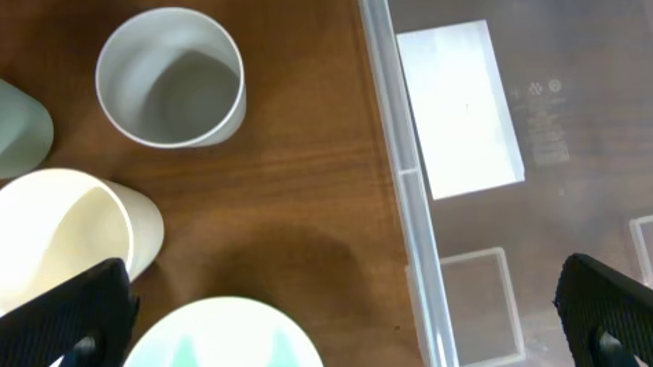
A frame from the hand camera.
1. Would a gripper nudging the white cup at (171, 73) straight to the image's closest side edge push it left or right?
left
2. If a right-to-left scan line sweeps across the photo, does it pass the gripper after or before the white cup?
before
